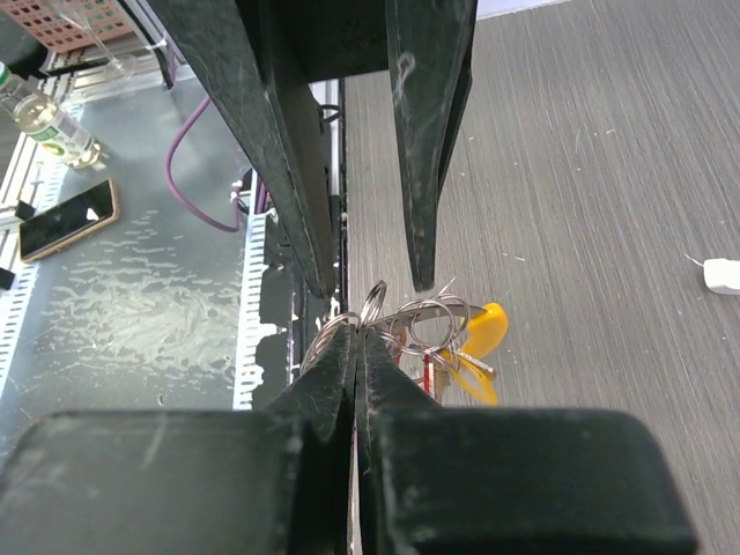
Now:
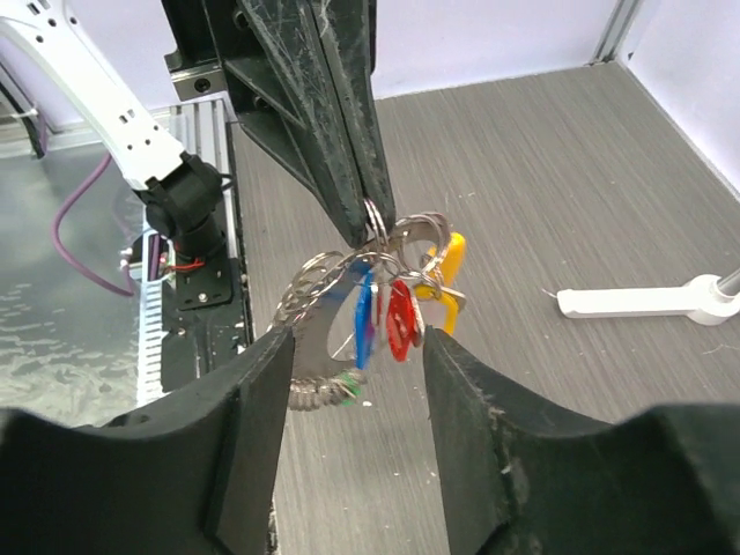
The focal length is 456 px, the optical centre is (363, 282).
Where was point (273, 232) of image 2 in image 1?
[377, 170]
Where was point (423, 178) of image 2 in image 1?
[552, 111]
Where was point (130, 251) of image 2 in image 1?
[240, 183]
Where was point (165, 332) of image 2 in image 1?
[266, 266]
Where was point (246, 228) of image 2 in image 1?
[350, 164]
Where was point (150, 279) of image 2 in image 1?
[257, 212]
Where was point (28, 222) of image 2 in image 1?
[158, 152]
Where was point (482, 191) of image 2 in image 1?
[625, 128]
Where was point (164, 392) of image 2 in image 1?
[262, 323]
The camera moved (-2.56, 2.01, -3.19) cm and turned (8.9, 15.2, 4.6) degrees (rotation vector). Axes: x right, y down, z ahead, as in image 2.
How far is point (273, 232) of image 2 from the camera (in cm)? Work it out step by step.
Match in image 1: (377, 170)
Lens distortion: small
With the camera's turn undone = (377, 170) rotated by (-8.9, -15.2, -4.6) degrees = (249, 245)
Shift in x = 249 - 273 = -24 px
Pixels from centre = 249 - 363 = -114 px
Depth = (focal length × move right - pixels from centre × move ahead) / shift = (456 × (-2.56) - (-114) × (-3.19)) / (-24) = (-1167.36 - 363.66) / (-24) = -1531.02 / (-24) = 63.8 cm
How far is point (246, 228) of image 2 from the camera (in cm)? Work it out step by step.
Match in image 1: (350, 164)
Lens distortion: small
With the camera's turn undone = (350, 164) rotated by (-8.9, -15.2, -4.6) degrees = (220, 240)
Shift in x = 220 - 246 = -26 px
Pixels from centre = 220 - 363 = -143 px
Depth = (focal length × move right - pixels from centre × move ahead) / shift = (456 × (-2.56) - (-143) × (-3.19)) / (-26) = (-1167.36 - 456.17) / (-26) = -1623.53 / (-26) = 62.4 cm
